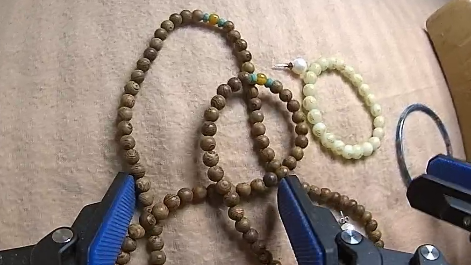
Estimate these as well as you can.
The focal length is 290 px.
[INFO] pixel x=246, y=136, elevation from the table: 0 centimetres
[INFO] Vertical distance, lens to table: 13 centimetres
